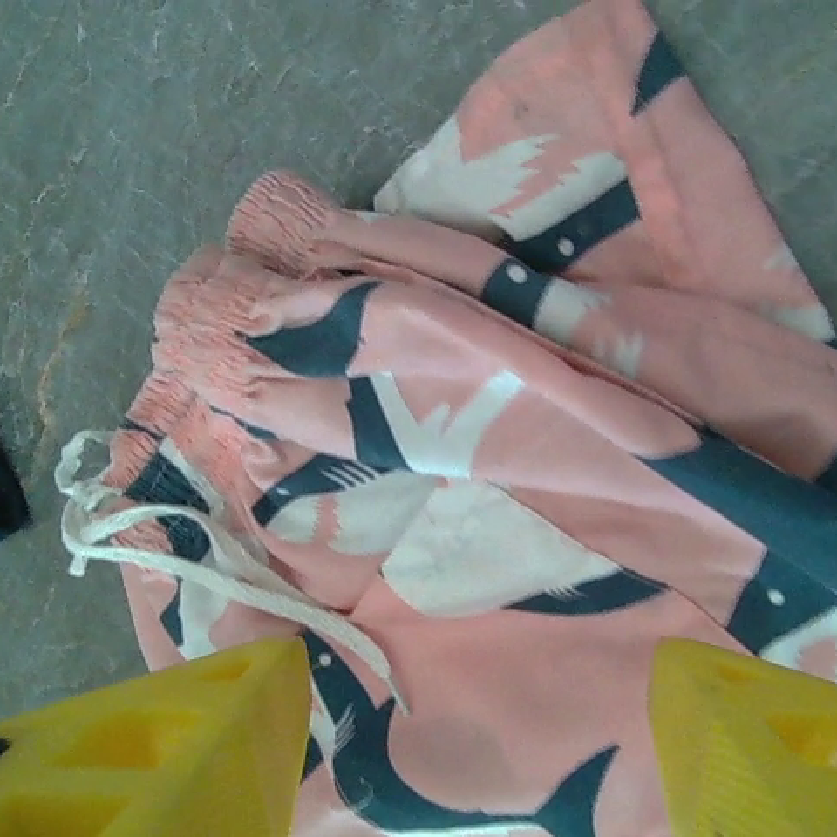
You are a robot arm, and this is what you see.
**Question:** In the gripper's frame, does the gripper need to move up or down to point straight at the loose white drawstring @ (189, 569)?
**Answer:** Down

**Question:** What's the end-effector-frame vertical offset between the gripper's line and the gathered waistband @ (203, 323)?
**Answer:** Up: 0.018 metres

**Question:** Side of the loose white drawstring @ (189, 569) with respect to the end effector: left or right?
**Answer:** Left

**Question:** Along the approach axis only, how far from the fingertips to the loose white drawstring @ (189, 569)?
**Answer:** 0.105 metres

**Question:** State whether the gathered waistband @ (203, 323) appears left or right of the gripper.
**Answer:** Left

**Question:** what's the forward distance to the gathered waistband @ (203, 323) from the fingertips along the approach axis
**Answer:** 0.094 metres

